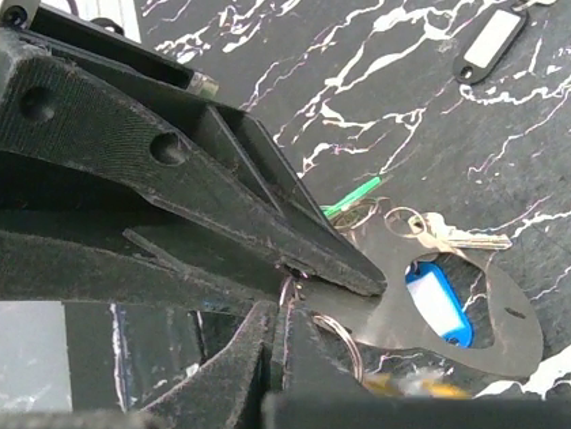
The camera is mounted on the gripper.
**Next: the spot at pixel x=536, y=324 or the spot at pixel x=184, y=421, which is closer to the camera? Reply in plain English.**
The spot at pixel x=184, y=421, by the look of it.

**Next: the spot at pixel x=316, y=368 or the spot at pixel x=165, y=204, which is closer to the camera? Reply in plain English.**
The spot at pixel x=316, y=368, by the look of it.

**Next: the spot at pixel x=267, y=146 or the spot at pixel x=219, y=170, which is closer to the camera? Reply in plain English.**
The spot at pixel x=219, y=170, by the look of it.

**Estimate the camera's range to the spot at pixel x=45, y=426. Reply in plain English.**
3.3 cm from the camera.

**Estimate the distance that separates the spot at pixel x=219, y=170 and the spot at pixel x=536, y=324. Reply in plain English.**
About 15.8 cm, straight-line.

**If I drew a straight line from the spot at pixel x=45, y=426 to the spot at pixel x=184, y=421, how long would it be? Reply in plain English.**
~4.2 cm

